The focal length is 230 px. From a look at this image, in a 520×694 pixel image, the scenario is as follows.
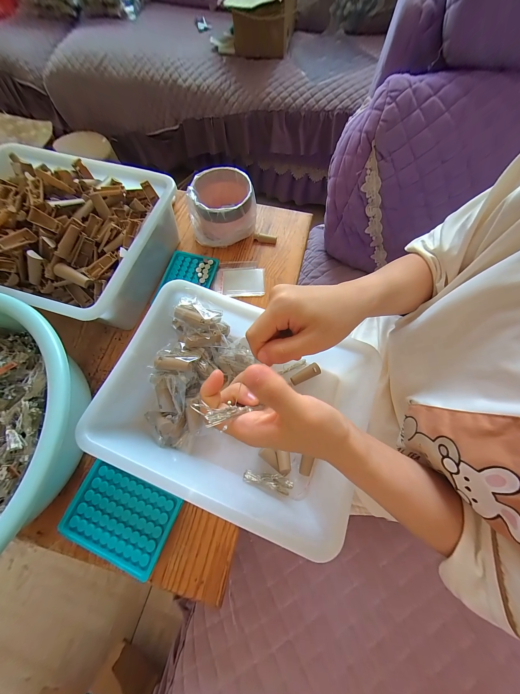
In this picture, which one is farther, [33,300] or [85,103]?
[85,103]

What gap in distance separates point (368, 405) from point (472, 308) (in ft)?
0.55

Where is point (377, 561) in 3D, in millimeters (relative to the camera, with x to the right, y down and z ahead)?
(192, 348, 367)

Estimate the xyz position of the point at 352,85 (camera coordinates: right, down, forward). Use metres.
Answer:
(0.309, -0.874, 0.753)

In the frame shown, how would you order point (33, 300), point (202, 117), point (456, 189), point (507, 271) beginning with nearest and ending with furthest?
point (507, 271) < point (33, 300) < point (456, 189) < point (202, 117)

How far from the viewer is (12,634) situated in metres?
0.65

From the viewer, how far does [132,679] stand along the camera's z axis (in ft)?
1.86

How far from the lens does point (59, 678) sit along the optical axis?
619mm

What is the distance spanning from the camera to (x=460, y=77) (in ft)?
1.05

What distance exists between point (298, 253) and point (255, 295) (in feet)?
0.44

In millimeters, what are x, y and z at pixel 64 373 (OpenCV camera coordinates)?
(-252, 34, 291)

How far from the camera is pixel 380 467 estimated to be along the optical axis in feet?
0.59

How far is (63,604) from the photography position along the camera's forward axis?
27.32 inches

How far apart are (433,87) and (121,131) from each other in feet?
4.13

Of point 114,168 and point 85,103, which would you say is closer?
point 114,168

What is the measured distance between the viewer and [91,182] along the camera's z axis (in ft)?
1.31

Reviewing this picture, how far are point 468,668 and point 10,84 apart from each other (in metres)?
2.26

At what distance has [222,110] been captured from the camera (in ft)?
2.88

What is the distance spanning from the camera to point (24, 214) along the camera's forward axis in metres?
0.34

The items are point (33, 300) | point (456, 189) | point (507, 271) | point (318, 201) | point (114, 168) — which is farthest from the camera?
point (318, 201)

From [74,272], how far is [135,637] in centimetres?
101.9

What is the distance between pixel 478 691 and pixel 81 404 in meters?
0.70

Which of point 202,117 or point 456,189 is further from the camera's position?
point 202,117
